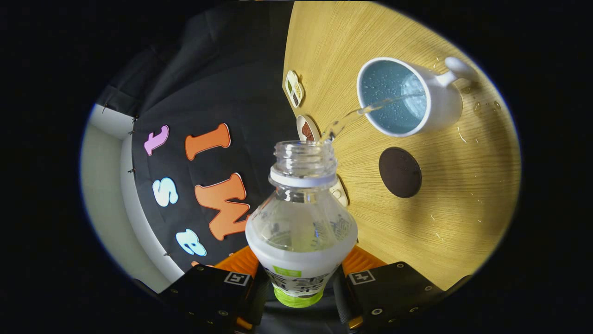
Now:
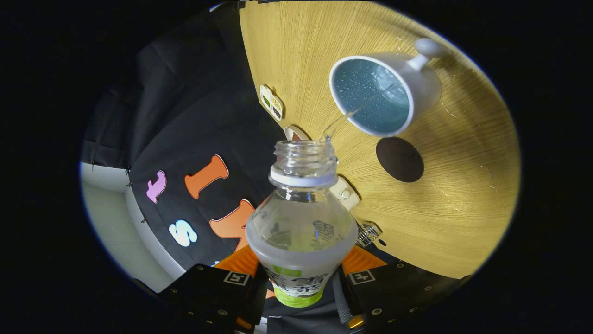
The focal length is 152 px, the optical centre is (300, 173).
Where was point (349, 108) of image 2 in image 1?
[368, 104]
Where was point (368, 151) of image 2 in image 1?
[371, 158]
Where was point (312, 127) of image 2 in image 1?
[325, 122]
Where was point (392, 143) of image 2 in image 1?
[397, 154]
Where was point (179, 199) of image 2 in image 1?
[173, 157]
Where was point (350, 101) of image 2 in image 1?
[371, 98]
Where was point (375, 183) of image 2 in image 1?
[367, 190]
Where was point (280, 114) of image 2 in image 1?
[298, 101]
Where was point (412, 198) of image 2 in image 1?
[399, 214]
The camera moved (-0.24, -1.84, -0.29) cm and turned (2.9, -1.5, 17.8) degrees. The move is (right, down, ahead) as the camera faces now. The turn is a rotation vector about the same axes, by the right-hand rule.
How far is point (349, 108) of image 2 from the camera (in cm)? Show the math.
In image 1: (368, 104)
Lens distortion: too large to triangulate
Depth ≈ 14.3 cm
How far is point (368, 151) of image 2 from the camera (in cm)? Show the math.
In image 1: (371, 158)
Lens distortion: small
Without the rotation = (371, 158) rotated by (-2.9, 1.5, -17.8) degrees = (368, 144)
Parallax in y = 144 - 151 = -7 px, too small to triangulate
Depth ≈ 30.8 cm
